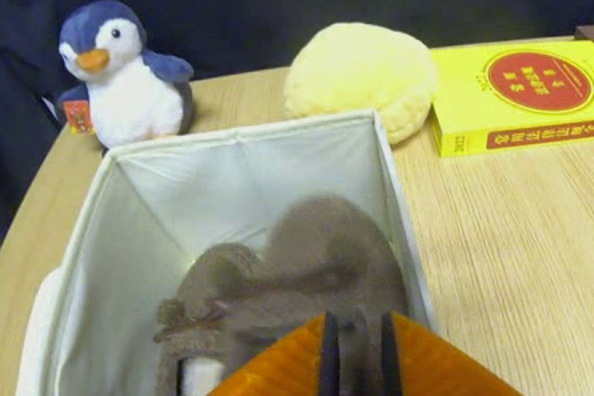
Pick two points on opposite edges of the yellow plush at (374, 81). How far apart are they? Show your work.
Actual span: about 14.4 cm
Edges: (293, 60), (433, 96)
Apparent span = sqrt((433 - 293)^2 + (96 - 60)^2) = 145 px
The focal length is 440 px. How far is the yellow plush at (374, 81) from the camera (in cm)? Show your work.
Distance = focal length * actual span / apparent span = 440 * 14.4 / 145 = 43.7 cm
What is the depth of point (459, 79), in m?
0.492
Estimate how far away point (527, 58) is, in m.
0.518
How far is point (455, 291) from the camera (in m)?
0.327
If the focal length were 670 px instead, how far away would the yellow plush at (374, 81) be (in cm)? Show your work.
Distance = focal length * actual span / apparent span = 670 * 14.4 / 145 = 66.5 cm
